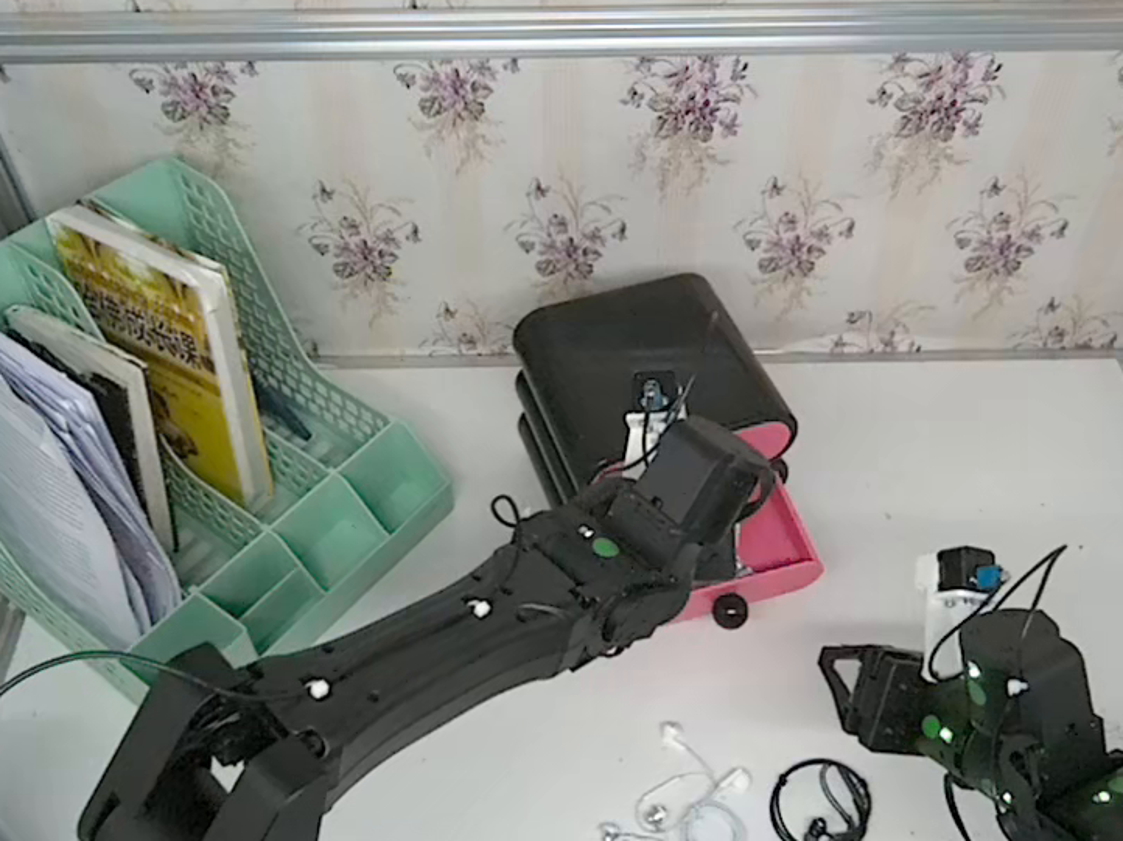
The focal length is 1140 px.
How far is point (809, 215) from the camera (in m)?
1.148
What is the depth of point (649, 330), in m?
1.023
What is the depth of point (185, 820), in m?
0.504
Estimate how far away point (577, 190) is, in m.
1.121
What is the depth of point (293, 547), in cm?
98.8
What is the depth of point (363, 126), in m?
1.060
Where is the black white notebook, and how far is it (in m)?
(126, 386), 0.924 m
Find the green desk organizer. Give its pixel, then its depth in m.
(101, 394), 0.929 m
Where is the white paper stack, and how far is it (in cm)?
(38, 445), 77.6 cm
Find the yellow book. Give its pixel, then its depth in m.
(174, 310), 0.928 m
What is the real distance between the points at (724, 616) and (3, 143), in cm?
78.3
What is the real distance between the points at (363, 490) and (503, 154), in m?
0.347
